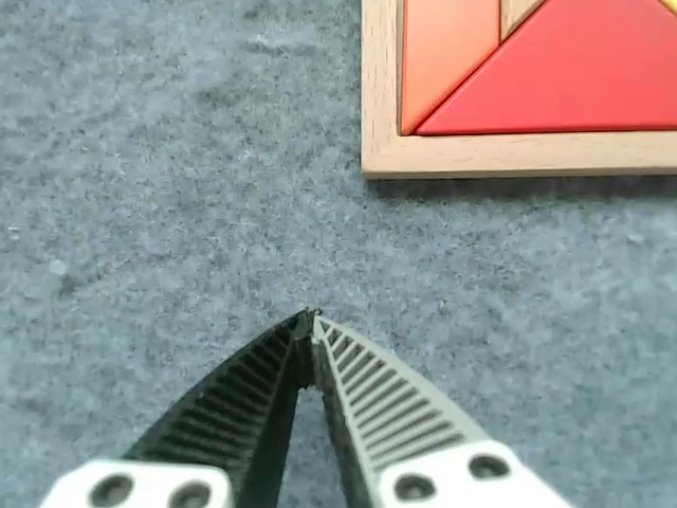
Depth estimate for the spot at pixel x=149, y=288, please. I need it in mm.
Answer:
~139 millimetres
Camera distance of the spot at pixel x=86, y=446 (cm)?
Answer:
~13.7 centimetres
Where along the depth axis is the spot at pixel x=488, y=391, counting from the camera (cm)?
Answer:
~12.8 centimetres
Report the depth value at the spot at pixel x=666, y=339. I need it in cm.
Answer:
~12.4 centimetres
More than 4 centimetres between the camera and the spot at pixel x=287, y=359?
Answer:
yes
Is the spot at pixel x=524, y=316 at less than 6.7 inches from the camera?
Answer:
yes
